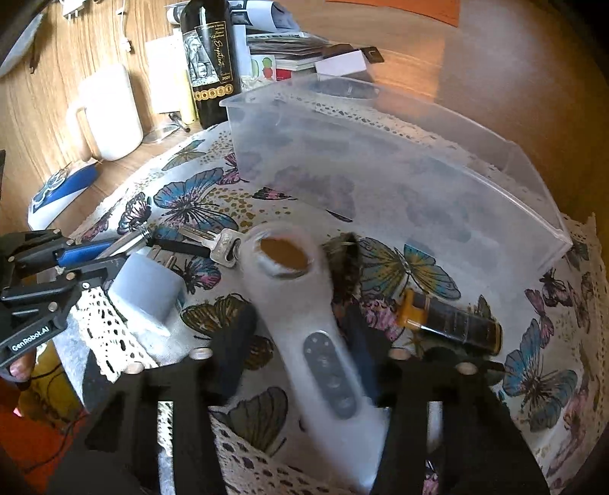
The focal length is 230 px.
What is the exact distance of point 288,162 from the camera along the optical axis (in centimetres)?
15.5

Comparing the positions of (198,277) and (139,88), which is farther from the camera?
(139,88)

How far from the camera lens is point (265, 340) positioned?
11.4cm

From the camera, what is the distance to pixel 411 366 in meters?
0.066

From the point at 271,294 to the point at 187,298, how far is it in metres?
0.055

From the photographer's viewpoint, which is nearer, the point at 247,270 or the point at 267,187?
the point at 247,270

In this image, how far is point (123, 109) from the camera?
0.220 m

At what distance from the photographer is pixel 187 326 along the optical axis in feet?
0.380

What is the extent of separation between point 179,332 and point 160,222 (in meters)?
0.097

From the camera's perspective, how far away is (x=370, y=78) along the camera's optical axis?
257 mm

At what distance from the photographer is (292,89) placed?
207mm

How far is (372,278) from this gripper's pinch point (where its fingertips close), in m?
0.048

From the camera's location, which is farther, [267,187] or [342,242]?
[267,187]

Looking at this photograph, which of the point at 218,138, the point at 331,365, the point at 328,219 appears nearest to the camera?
the point at 331,365

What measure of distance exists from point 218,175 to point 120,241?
10.4cm

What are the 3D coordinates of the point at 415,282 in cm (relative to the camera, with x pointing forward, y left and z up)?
(13.2, -7.2, -1.8)

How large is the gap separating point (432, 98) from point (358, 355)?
14.58 inches

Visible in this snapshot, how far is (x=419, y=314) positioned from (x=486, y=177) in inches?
9.73

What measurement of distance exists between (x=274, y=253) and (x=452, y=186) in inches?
4.10

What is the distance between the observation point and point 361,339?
8.5 centimetres

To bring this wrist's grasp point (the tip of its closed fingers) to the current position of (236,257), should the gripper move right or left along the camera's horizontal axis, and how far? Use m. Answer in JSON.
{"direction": "left", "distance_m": 0.040}

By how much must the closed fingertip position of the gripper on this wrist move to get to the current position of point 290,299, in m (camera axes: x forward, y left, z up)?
(-0.017, 0.005, 0.014)

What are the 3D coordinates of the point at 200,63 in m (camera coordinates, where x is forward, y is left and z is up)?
(0.203, 0.124, 0.238)

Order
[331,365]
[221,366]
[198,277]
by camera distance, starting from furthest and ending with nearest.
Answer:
[198,277]
[331,365]
[221,366]

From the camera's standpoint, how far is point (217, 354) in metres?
0.075

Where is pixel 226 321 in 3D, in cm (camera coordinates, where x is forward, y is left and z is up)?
(11.9, 3.9, -3.7)

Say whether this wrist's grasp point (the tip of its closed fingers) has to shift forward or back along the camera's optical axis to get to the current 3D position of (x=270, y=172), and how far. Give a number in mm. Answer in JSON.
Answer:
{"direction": "forward", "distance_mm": 43}
